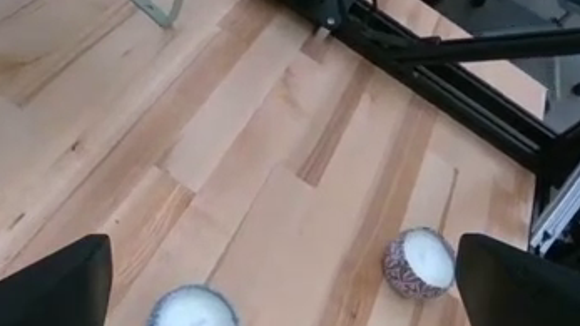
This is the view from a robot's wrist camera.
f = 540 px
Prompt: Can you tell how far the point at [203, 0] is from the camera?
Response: 60.9 cm

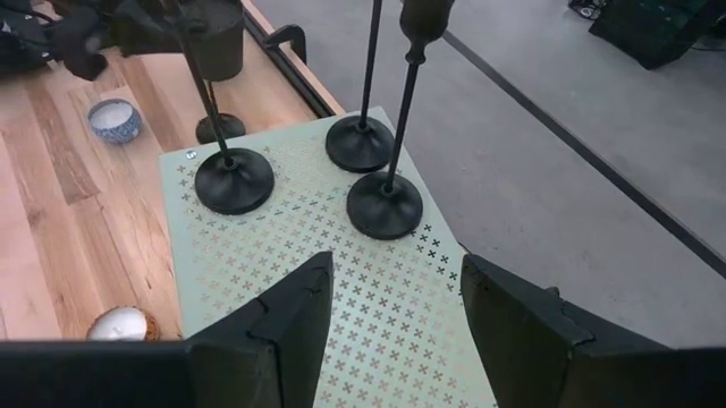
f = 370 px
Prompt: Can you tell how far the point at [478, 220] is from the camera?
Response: 152.2 cm

